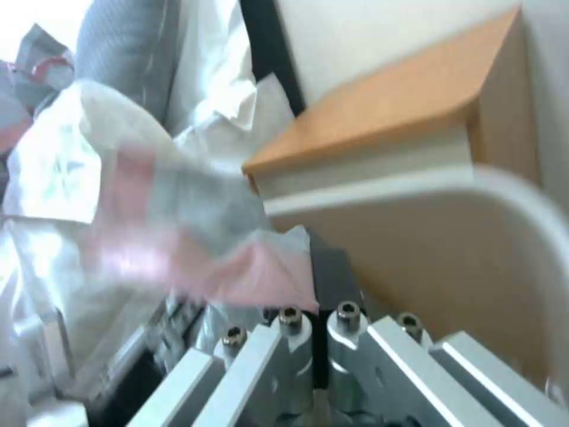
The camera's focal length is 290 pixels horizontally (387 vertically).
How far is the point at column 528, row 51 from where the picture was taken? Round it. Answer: 50cm
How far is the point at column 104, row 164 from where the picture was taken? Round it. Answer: 33cm
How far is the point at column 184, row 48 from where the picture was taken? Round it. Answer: 67cm
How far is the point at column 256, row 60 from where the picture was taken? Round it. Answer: 76cm
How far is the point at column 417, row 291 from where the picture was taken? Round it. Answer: 42cm
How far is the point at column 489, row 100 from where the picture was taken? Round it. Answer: 30cm
